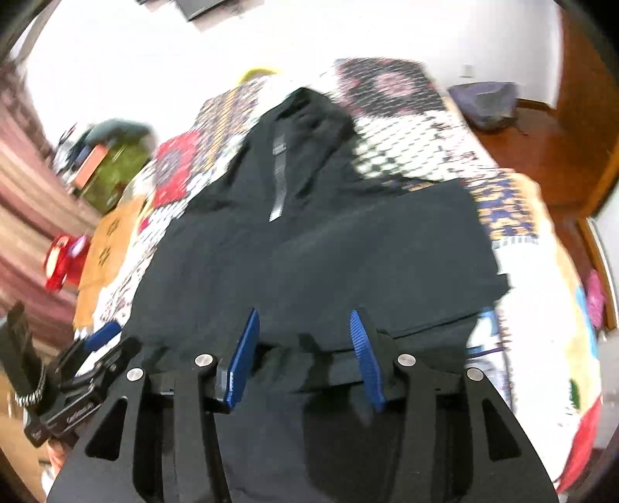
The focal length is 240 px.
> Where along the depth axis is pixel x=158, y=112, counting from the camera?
1111 mm
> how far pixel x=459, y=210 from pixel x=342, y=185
149 mm
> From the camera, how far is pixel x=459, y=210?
188 mm
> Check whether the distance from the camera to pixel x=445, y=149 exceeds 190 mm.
Yes
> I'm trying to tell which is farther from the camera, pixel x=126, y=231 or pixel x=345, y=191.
Pixel x=126, y=231
